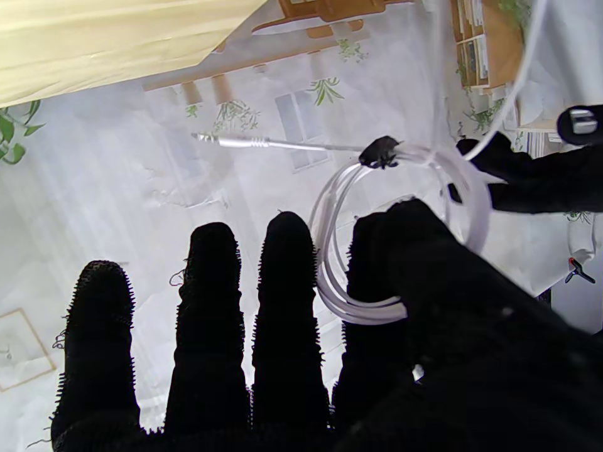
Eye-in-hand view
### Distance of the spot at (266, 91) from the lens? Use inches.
Around 26.4 in.

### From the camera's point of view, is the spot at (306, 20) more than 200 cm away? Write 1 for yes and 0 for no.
0

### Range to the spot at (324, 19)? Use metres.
Roughly 0.723 m from the viewpoint.

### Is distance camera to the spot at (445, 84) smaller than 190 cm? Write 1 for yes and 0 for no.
1

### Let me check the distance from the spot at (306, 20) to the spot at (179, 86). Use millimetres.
303 mm or so.

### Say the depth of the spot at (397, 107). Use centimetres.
That's 80.9 cm.

